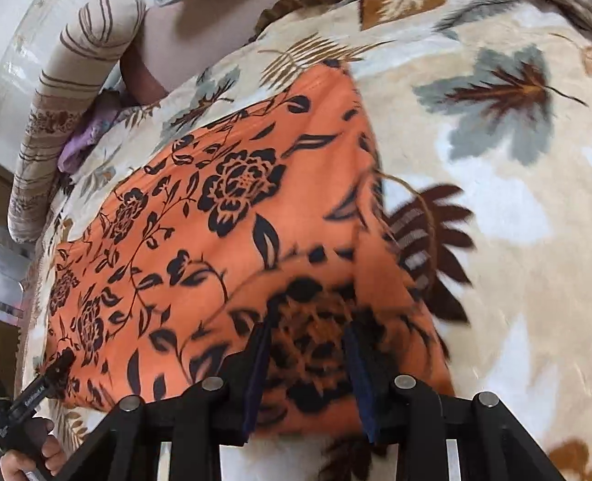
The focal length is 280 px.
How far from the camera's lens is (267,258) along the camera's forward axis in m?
0.155

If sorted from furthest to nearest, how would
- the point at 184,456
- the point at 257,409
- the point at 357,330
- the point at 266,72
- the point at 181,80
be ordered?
1. the point at 181,80
2. the point at 266,72
3. the point at 357,330
4. the point at 257,409
5. the point at 184,456

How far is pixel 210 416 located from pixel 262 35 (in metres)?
0.500

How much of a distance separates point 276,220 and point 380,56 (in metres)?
0.205

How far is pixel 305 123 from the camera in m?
0.192

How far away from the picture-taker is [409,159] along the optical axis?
17.3cm

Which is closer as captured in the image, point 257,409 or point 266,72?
point 257,409

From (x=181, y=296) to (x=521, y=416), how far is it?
0.675ft

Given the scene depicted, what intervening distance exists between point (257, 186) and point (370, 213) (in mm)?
90

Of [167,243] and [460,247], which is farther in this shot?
[167,243]

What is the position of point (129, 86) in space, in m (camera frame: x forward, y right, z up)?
(0.475, -0.368, 0.343)

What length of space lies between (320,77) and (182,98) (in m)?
0.315

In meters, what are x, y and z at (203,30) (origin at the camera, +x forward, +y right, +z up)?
(0.380, -0.167, 0.374)

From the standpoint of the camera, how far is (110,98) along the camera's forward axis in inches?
18.52

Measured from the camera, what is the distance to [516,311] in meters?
0.104

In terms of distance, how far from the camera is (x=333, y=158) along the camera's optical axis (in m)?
0.160

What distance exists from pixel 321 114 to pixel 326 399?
0.175 meters

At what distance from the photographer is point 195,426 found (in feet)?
0.192

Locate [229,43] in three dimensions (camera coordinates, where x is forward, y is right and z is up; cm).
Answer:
(39.7, -11.9, 34.7)

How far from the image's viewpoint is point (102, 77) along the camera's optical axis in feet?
1.209

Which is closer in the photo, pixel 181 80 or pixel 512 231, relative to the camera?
pixel 512 231

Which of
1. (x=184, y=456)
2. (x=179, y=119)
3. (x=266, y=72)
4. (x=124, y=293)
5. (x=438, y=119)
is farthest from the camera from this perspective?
(x=179, y=119)

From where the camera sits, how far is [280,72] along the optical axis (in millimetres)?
294
